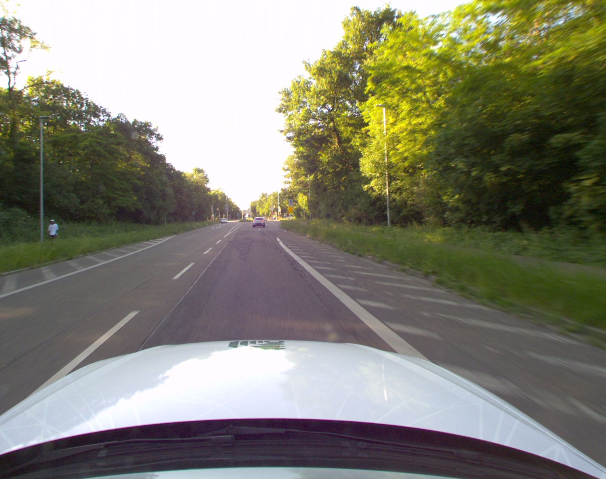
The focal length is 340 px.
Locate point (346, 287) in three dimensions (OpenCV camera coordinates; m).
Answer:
(0.89, 1.03, 7.86)

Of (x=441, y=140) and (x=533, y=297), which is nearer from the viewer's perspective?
(x=533, y=297)

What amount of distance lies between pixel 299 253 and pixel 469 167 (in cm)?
697

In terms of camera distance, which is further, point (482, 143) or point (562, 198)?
point (562, 198)

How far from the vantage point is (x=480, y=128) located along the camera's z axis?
12.7 m

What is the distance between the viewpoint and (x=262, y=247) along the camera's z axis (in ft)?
58.3

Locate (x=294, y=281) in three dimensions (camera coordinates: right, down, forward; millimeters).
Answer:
(-270, 991, 8506)

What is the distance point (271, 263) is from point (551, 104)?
9098 mm

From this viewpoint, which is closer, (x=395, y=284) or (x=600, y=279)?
(x=600, y=279)

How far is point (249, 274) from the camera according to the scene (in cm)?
935

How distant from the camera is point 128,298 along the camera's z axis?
640cm

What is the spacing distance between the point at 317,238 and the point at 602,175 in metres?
15.3

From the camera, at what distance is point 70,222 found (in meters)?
30.1

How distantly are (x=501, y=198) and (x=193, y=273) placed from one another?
11.7 m

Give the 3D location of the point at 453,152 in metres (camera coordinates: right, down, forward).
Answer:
(5.15, -3.04, 12.74)

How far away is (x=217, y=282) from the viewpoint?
26.4 ft

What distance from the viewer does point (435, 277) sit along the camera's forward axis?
30.0 feet

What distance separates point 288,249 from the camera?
16.9 metres

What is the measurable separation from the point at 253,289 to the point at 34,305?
14.3 feet

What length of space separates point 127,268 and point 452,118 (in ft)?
38.6

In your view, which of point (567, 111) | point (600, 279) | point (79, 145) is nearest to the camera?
point (600, 279)

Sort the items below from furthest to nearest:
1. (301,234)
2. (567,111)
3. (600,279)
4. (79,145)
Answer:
(79,145)
(301,234)
(567,111)
(600,279)

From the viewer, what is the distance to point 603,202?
34.2ft
